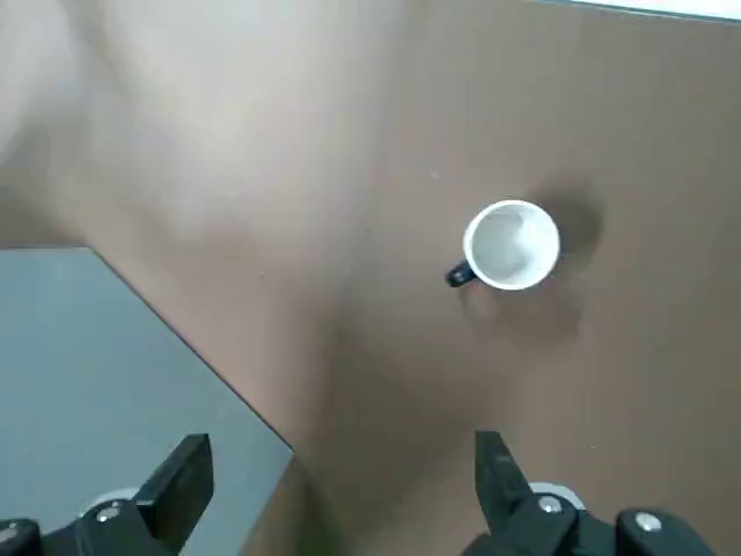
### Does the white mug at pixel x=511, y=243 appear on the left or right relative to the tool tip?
My answer: right.

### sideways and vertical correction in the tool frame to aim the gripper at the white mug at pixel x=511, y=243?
Shift 7.0 inches right and 2.1 inches up.

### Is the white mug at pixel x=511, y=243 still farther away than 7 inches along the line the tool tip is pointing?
Yes.

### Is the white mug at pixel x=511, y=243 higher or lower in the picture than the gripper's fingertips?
The white mug at pixel x=511, y=243 is higher in the picture.

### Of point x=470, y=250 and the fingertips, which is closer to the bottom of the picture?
The fingertips are nearer the bottom of the picture than point x=470, y=250.

